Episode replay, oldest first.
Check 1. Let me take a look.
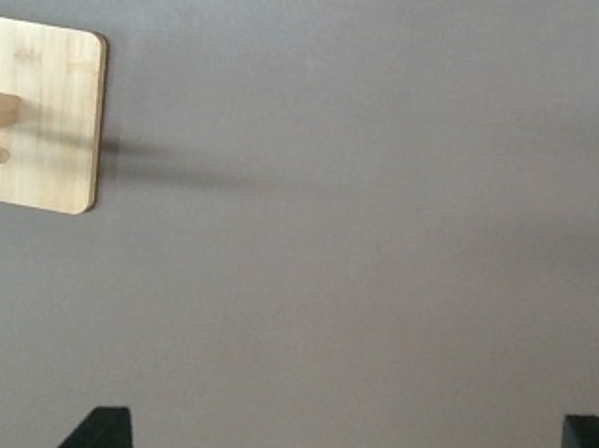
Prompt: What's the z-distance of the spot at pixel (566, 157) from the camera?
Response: Roughly 59.7 cm

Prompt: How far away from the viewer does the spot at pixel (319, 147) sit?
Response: Roughly 62.9 cm

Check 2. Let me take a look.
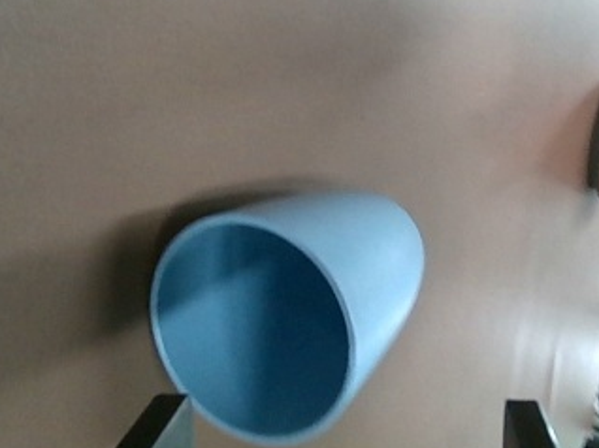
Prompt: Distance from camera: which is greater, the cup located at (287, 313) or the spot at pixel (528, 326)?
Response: The spot at pixel (528, 326)

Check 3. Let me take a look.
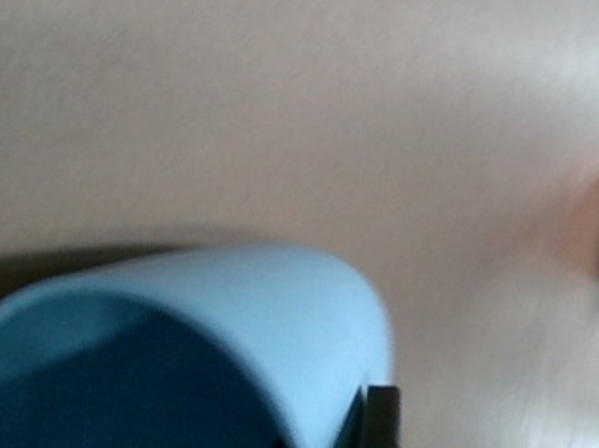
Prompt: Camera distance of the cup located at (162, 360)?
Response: Roughly 20.0 cm

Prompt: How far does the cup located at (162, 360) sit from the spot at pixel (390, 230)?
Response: Roughly 16.3 cm

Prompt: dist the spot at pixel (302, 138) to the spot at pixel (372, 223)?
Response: Roughly 7.3 cm

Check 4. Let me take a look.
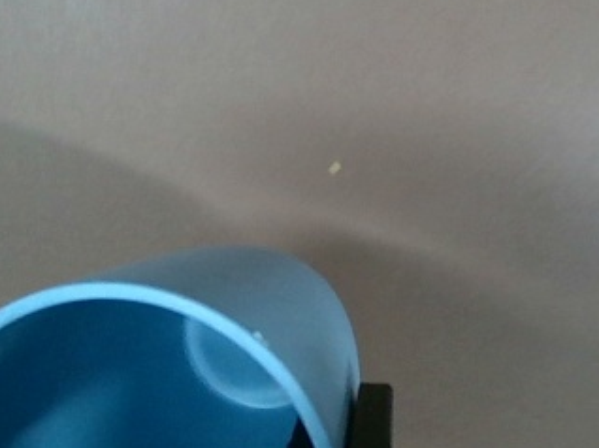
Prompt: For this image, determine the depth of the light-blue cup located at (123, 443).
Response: Roughly 19.1 cm

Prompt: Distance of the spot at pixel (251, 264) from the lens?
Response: Roughly 21.1 cm

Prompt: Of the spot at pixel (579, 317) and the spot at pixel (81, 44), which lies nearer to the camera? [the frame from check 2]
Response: The spot at pixel (81, 44)

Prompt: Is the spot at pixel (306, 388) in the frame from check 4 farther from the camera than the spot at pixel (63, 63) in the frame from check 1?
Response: Nope

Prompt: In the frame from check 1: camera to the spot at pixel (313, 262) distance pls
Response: Roughly 65.7 cm

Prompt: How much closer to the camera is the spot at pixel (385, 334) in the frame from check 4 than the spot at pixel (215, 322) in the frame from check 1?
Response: 40.8 cm

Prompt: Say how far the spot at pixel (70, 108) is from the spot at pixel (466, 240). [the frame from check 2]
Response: Roughly 38.5 cm

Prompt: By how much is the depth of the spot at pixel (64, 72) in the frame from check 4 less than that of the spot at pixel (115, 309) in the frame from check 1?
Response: 44.1 cm

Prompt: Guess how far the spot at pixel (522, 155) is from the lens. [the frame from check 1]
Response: Roughly 60.3 cm

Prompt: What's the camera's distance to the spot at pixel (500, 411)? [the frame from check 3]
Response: Roughly 55.7 cm

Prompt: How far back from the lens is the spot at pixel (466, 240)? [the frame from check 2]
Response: Roughly 55.0 cm

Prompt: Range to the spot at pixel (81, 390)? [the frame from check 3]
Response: Roughly 17.9 cm

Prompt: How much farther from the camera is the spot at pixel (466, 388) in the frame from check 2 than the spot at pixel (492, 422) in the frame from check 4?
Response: 34.9 cm

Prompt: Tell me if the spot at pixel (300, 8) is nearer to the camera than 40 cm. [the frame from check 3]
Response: Yep

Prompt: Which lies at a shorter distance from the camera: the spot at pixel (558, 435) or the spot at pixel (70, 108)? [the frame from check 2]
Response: The spot at pixel (70, 108)

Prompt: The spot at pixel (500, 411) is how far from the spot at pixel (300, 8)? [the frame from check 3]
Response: Roughly 40.8 cm

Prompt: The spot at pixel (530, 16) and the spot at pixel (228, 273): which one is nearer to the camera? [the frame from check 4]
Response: The spot at pixel (228, 273)

